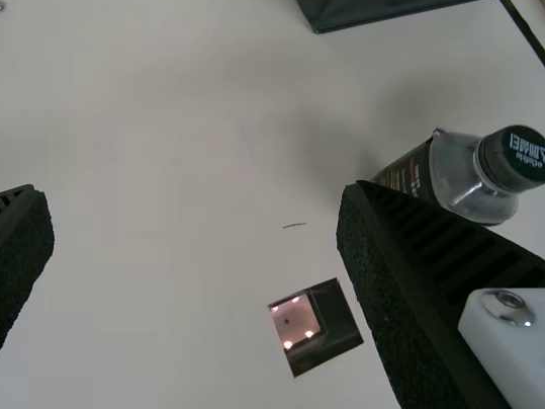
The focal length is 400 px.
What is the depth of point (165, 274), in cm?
33.3
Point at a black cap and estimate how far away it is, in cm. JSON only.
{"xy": [511, 153], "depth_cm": 23.7}
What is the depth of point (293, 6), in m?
0.452
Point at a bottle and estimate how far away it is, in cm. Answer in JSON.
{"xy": [470, 175], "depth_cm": 25.8}
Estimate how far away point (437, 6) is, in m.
0.489
